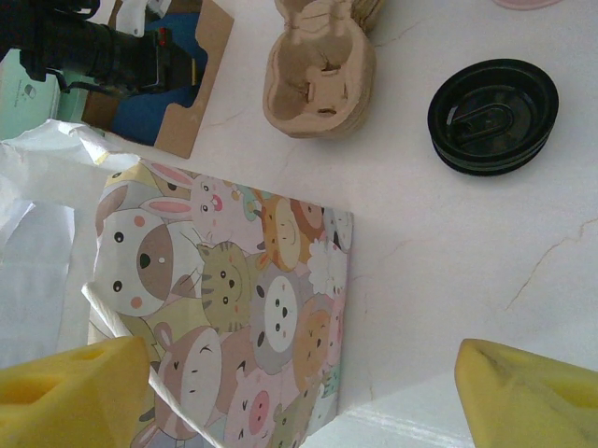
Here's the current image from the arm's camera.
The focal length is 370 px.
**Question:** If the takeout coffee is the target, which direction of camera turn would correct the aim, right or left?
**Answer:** right

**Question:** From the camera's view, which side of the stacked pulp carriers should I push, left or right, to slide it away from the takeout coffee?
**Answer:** right

